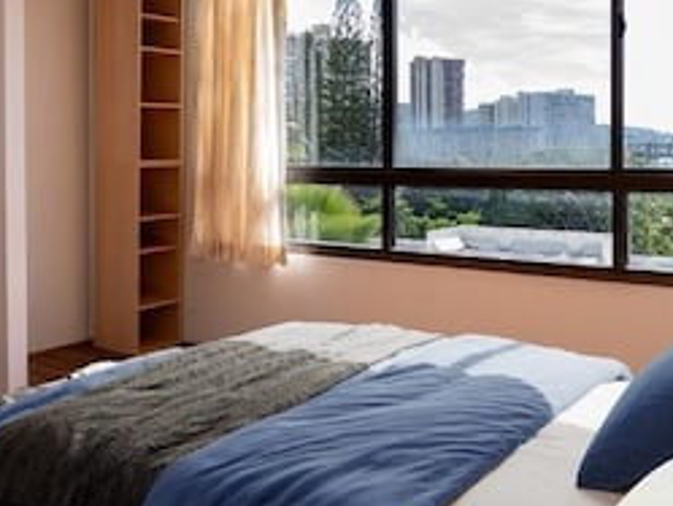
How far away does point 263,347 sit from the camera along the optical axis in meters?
2.86

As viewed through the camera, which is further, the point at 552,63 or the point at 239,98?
the point at 239,98

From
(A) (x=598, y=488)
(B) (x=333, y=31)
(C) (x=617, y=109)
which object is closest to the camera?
(A) (x=598, y=488)

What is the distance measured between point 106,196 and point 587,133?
2.72 metres

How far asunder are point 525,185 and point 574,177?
0.24 meters

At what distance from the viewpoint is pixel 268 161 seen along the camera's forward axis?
4.65m

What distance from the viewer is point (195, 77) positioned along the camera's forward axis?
494cm

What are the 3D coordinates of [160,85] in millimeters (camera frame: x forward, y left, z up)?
(5067, 1098, 1045)

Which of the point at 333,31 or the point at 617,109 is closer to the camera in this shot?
the point at 617,109

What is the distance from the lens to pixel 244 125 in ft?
15.3

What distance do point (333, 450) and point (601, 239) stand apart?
230 centimetres

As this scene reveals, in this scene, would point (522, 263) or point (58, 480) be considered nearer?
point (58, 480)

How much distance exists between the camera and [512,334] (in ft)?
13.2

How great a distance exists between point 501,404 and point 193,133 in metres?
3.24

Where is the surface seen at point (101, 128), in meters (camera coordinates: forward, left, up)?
(4.91, 1.42, 0.75)

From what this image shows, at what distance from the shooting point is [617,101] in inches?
146

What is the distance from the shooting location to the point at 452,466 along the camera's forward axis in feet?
6.13

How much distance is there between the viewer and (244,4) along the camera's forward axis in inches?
182

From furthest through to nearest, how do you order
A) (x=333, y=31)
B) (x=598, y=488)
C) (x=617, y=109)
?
(x=333, y=31)
(x=617, y=109)
(x=598, y=488)

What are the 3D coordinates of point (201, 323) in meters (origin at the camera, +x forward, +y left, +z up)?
(5.15, 0.84, -0.42)

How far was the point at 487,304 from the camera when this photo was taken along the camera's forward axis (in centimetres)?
410

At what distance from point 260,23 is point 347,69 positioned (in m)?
0.55

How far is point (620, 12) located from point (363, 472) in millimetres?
2635
